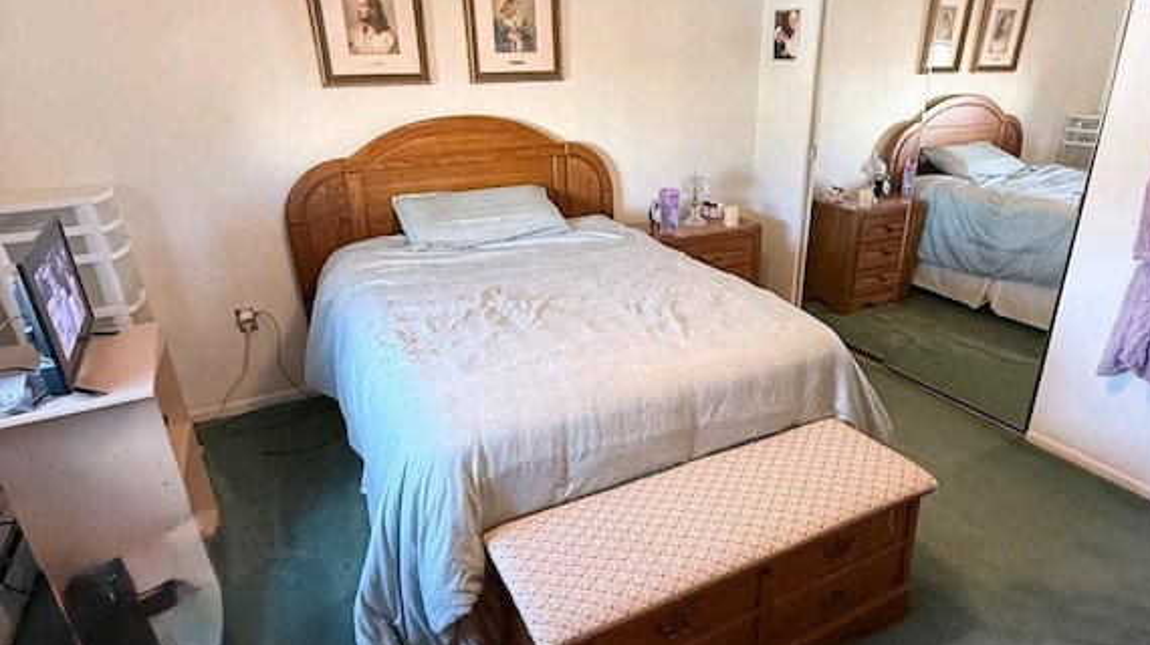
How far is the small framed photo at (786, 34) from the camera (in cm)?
349.0
